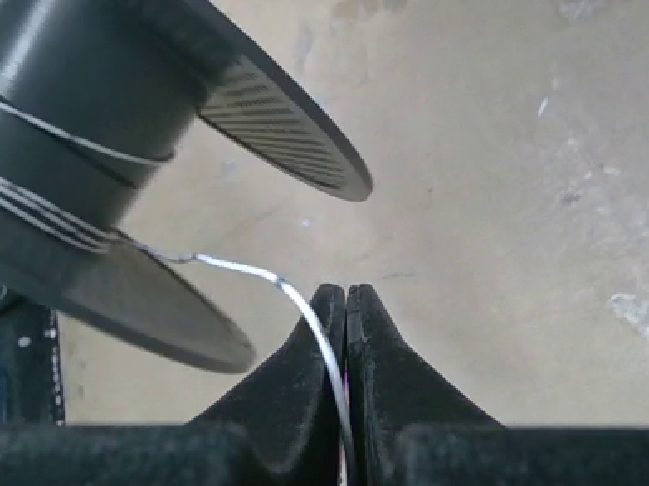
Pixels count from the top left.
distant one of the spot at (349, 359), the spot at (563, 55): the spot at (563, 55)
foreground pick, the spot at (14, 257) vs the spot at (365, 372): the spot at (365, 372)
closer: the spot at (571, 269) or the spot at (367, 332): the spot at (367, 332)
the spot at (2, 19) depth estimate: 187 millimeters
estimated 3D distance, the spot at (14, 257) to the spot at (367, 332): 96 millimeters
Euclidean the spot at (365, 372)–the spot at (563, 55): 315 millimeters
